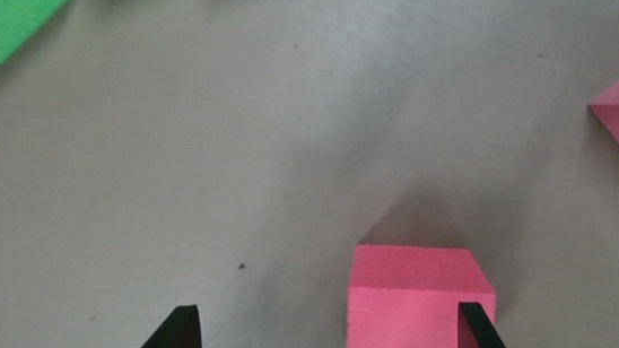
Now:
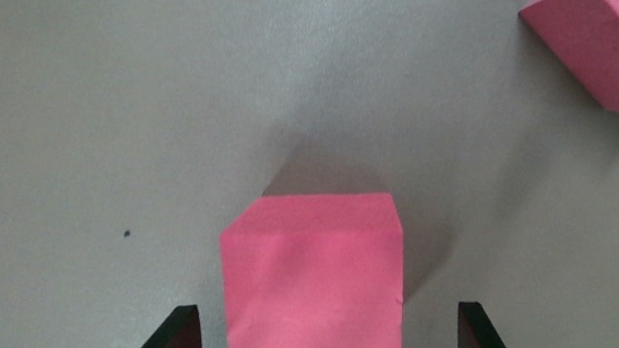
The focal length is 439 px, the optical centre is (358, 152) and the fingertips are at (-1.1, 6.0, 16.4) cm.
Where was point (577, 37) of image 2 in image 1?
out of view
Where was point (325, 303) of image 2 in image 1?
[428, 347]
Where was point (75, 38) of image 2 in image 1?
[214, 102]
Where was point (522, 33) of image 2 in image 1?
[590, 121]
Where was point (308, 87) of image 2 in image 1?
[406, 157]
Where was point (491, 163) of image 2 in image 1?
[556, 229]
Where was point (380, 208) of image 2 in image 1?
[466, 265]
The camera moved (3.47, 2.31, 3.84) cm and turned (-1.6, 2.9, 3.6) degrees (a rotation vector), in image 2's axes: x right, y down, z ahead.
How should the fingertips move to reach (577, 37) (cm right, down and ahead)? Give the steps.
In image 1: out of view, so can't triangulate
Estimated depth ~ 16.3 cm
Right of the camera = (x - centre x) * depth / focal length = (577 - 358) * 16.3 / 439 = 8.1 cm
Down from the camera = (y - centre y) * depth / focal length = (37 - 152) * 16.3 / 439 = -4.3 cm
From the fingertips = (right, down, depth) - fingertips = (8.1, -4.3, 16.3) - (-1.1, 6.0, 16.4) = (9.2, -10.3, -0.1) cm
If I closed now, would that point be between the fingertips? no
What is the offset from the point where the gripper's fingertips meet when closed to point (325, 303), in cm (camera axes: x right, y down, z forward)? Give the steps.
In image 1: (428, 347)
Lens distortion: small
Without the rotation = (428, 347) rotated by (1.6, -2.9, -3.6) degrees = (416, 327)
Parallax in x = 416 - 325 = 91 px
Pixels from centre = 416 - 358 = 58 px
Depth = (focal length * move right - pixels from centre * move ahead) / parallax = (439 * 3.47 - 58 * 3.84) / 91 = (1523.33 - 222.72) / 91 = 1300.61 / 91 = 14.3 cm
Right of the camera = (x - centre x) * depth / focal length = (325 - 358) * 14.3 / 439 = -1.1 cm
Down from the camera = (y - centre y) * depth / focal length = (303 - 152) * 14.3 / 439 = 4.9 cm
From the fingertips = (right, down, depth) - fingertips = (-1.1, 4.9, 14.3) - (-1.1, 6.0, 16.4) = (0.0, -1.1, -2.1) cm
If I closed now, would that point be between the fingertips? maybe
